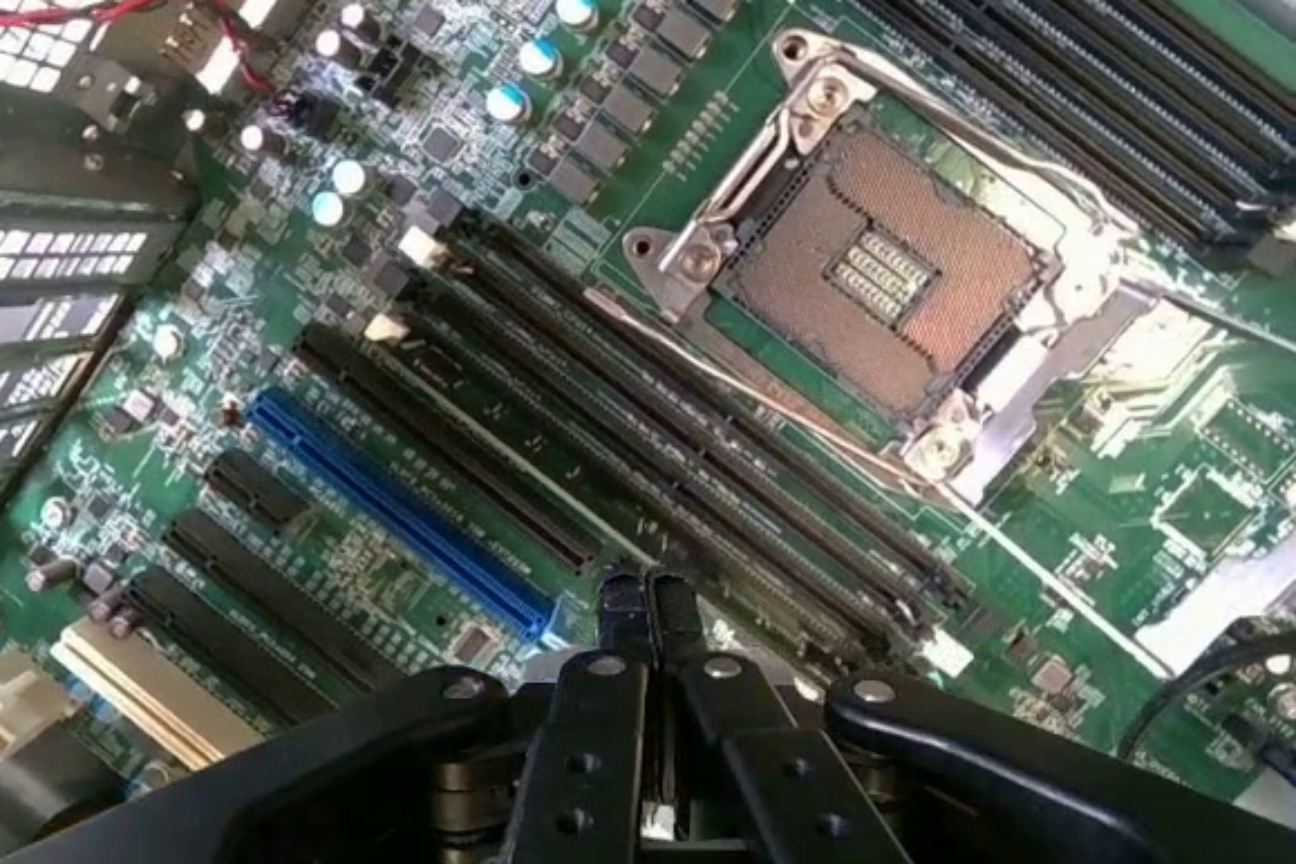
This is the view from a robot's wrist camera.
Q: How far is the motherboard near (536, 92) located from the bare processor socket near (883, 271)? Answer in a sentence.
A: Taking depth into account, the motherboard and the bare processor socket are 0.090 m apart.
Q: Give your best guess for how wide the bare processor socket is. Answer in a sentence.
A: For the bare processor socket, the width is 0.058 m.
